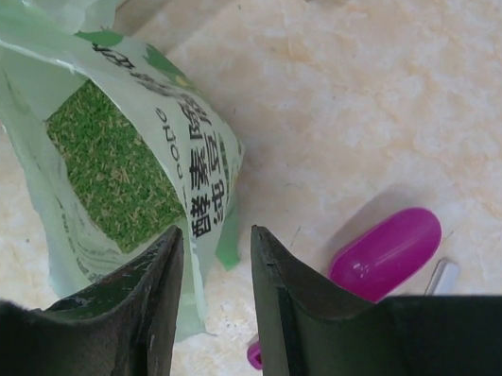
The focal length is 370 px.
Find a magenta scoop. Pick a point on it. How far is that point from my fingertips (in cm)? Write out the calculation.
Where the fingertips would meet: at (218, 232), depth ≈ 14.9 cm
Magenta scoop: at (394, 249), depth ≈ 35.3 cm
Forward = object depth - fingertip depth = 35.3 - 14.9 = 20.4 cm
Right of the fingertips ≈ 16.4 cm
Down from the fingertips ≈ 4.4 cm
Total distance = sqrt(forward^2 + right^2 + down^2) = sqrt(20.4^2 + 16.4^2 + 4.4^2) = 26.5 cm
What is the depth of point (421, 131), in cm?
40.1
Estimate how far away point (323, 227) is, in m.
0.400
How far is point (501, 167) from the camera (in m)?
0.394
